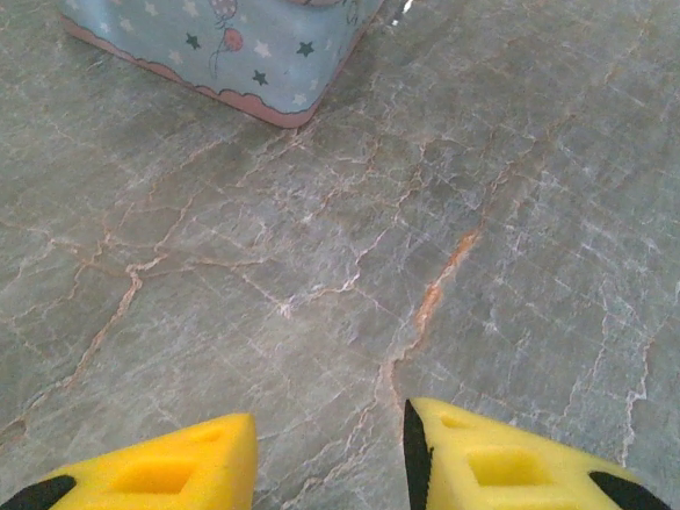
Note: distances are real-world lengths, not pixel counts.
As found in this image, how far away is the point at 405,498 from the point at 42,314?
5.05 inches

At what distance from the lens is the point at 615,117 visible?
0.258m

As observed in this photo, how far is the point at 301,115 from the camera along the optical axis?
0.191 meters

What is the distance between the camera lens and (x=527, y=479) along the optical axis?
2.72 inches

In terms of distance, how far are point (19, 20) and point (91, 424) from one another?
185 millimetres

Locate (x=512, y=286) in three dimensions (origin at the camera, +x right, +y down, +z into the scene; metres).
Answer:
(0.070, 0.013, 0.187)

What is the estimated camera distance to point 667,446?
16.8 cm

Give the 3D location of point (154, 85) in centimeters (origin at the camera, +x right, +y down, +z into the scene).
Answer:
(-8.2, -7.5, 19.8)

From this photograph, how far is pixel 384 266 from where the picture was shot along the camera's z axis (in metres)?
0.178

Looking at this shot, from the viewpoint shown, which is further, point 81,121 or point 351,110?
point 351,110

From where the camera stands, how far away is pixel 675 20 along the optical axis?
0.330m

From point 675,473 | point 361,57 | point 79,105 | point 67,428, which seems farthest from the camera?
point 361,57

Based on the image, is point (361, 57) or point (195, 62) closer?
point (195, 62)

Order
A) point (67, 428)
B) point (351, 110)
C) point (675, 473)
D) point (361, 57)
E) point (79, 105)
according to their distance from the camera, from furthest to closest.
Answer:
point (361, 57)
point (351, 110)
point (79, 105)
point (675, 473)
point (67, 428)

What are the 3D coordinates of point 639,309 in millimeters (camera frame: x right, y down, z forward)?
(126, 23, 195)

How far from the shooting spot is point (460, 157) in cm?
21.6

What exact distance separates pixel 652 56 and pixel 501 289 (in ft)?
0.749

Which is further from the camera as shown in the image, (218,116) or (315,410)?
(218,116)

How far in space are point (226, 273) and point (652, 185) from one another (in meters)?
0.218

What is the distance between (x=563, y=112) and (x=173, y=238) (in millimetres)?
214

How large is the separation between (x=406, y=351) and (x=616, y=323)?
9.4cm

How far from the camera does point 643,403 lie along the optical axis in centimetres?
17.4

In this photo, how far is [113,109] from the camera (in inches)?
7.36
